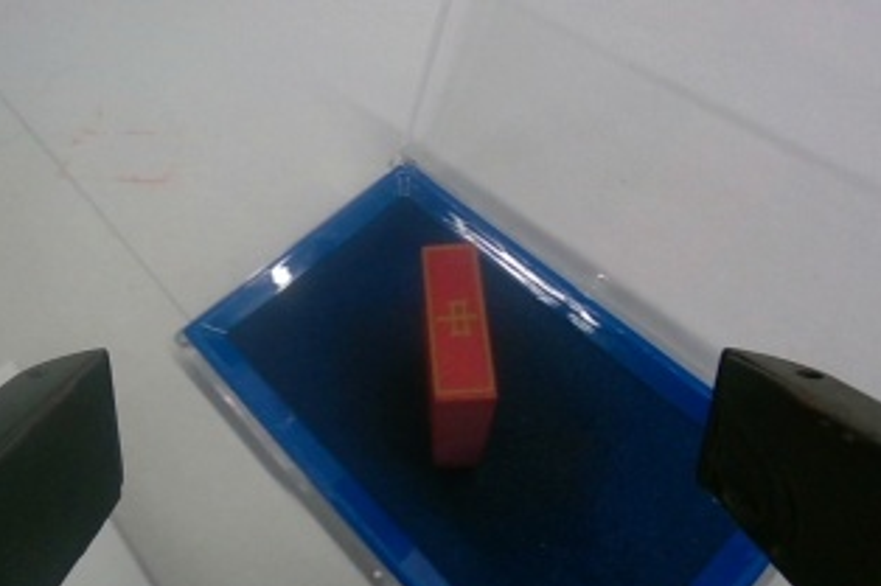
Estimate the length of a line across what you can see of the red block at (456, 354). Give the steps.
Physical size ≈ 1.1 cm
Edges: (425, 357), (492, 352)
Size in the image = √((492 - 425)² + (357 - 352)²) = 67 px
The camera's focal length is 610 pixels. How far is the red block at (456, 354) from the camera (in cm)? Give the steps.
Depth = focal length · physical size / size in the image = 610 · 1.1 / 67 = 10.0 cm
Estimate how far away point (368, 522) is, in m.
0.134
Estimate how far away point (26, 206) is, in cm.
21.3
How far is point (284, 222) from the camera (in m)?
0.197
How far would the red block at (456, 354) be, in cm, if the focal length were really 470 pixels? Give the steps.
Depth = focal length · physical size / size in the image = 470 · 1.1 / 67 = 7.7 cm
